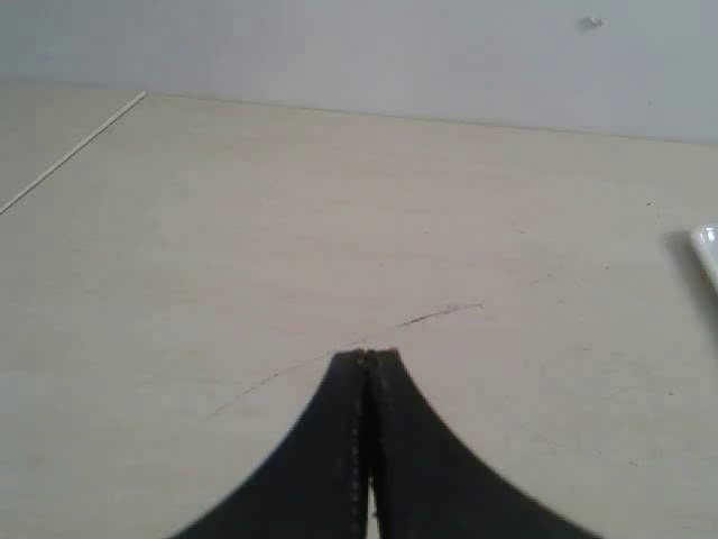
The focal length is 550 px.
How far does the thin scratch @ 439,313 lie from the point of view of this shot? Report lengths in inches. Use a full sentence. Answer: The thin scratch @ 439,313 sits 15.4in from the camera.
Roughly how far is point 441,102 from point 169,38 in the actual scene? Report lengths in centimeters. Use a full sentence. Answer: Going straight from point 441,102 to point 169,38 covers 33.7cm.
